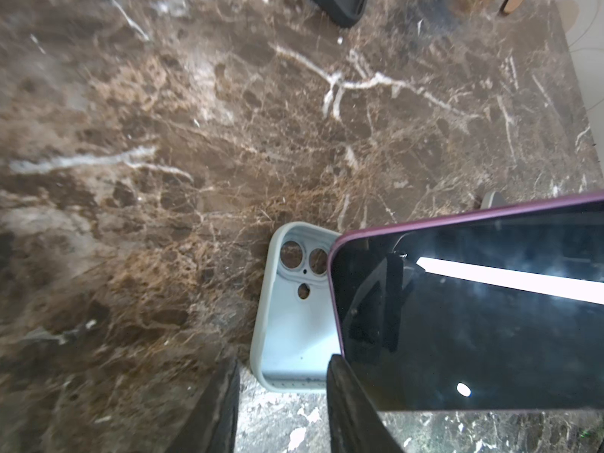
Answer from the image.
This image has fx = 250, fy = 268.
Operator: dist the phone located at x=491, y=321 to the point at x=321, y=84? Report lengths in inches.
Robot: 5.6
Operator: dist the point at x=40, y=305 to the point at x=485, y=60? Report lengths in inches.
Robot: 15.5
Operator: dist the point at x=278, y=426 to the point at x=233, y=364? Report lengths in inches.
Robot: 2.3
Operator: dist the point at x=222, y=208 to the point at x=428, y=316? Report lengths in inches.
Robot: 3.7
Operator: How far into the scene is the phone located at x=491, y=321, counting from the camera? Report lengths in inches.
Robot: 3.6
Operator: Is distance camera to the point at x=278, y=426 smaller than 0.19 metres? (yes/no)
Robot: Yes.
